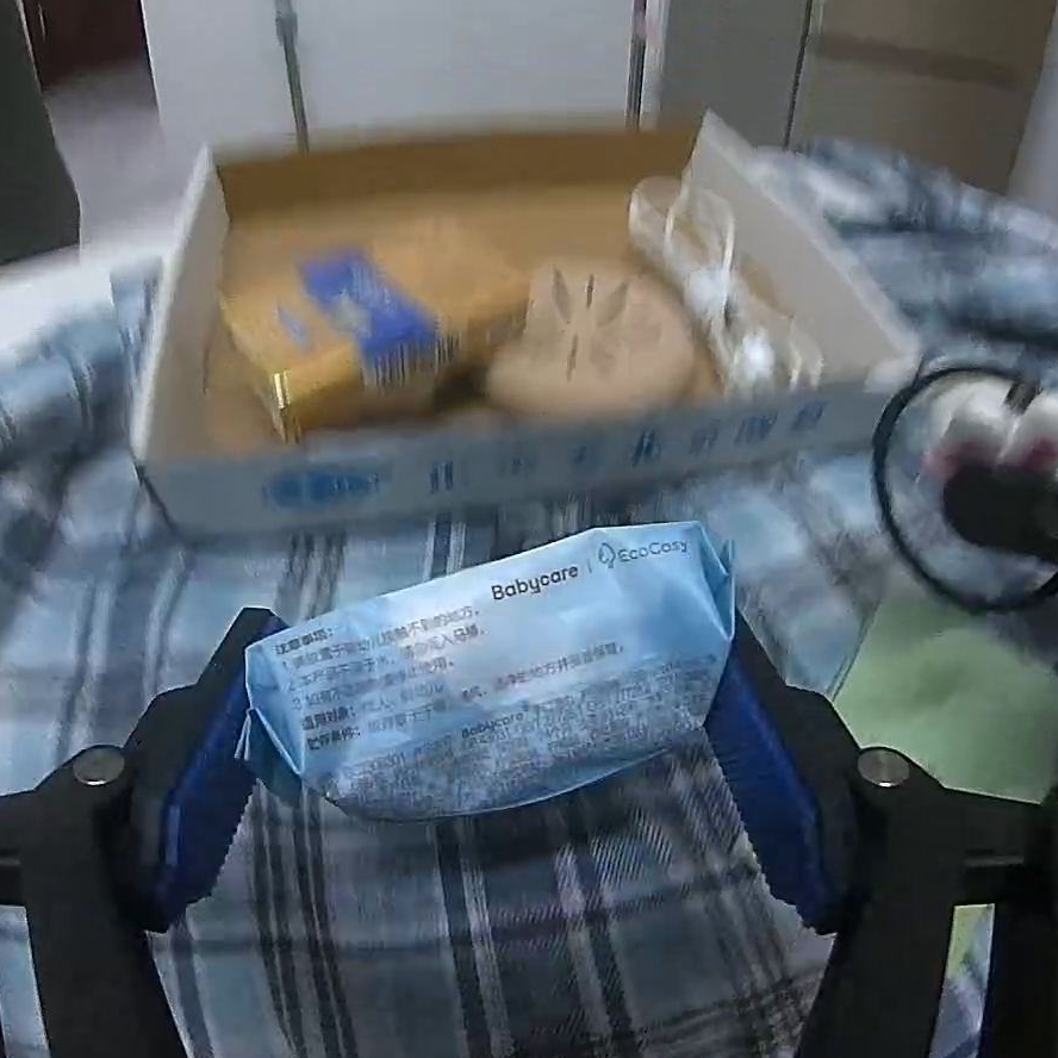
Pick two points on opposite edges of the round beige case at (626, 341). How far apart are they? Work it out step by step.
True size ≈ 6.2 cm
Edges: (518, 338), (697, 344)
Size in pixels = √((697 − 518)² + (344 − 338)²) = 179 px
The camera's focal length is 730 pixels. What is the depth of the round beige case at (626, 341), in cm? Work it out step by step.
Distance from the camera = focal length × true size / size in pixels = 730 × 6.2 / 179 = 25.3 cm
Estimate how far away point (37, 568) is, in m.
0.192
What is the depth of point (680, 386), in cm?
23.9
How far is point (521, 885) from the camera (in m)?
0.138
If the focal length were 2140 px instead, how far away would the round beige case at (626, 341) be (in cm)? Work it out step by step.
Distance from the camera = focal length × true size / size in pixels = 2140 × 6.2 / 179 = 74.1 cm
